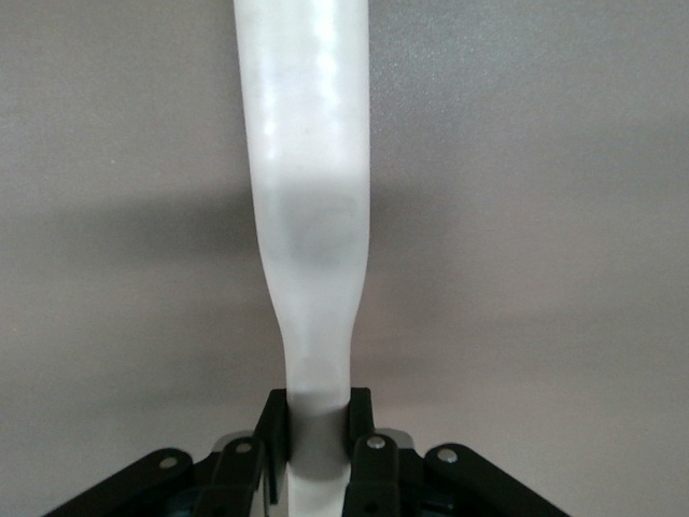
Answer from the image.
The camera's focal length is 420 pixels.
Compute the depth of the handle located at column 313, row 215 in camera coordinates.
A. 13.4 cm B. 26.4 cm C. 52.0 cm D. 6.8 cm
A
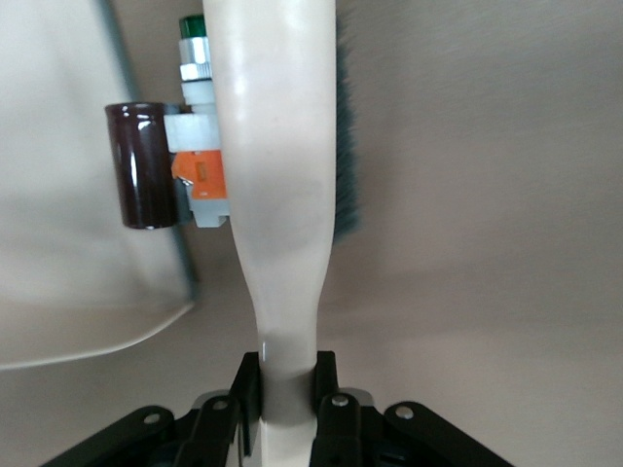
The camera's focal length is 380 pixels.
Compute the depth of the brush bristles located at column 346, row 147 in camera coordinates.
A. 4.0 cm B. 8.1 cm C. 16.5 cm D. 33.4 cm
C
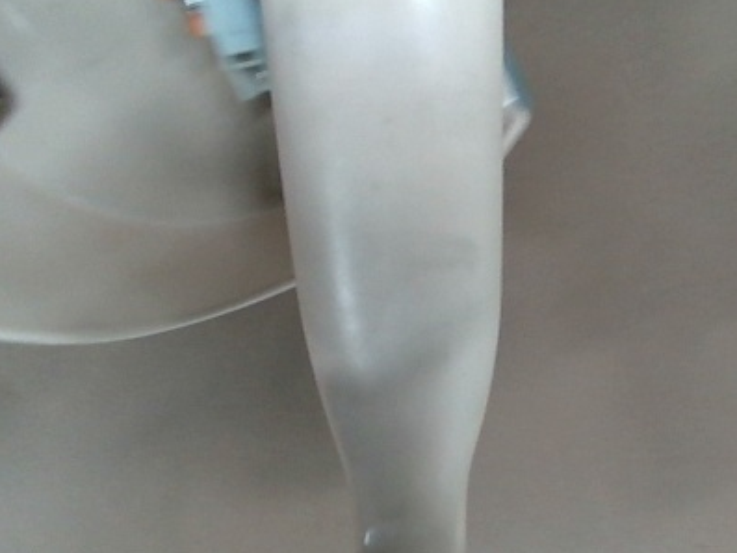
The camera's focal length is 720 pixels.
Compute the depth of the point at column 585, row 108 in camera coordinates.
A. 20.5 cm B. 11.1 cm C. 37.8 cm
A
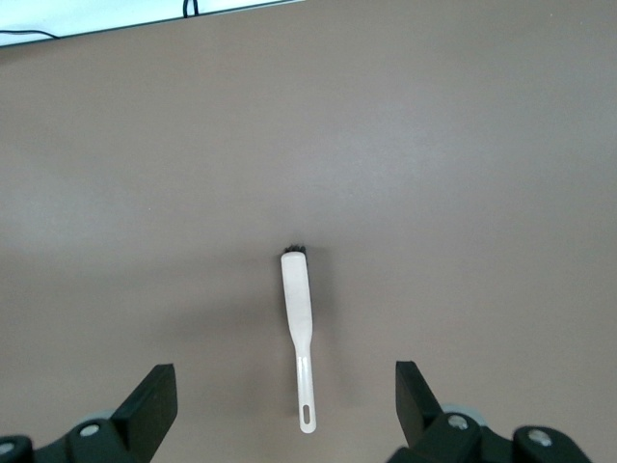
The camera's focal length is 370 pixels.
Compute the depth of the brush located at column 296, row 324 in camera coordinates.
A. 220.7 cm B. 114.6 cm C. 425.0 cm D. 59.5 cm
D
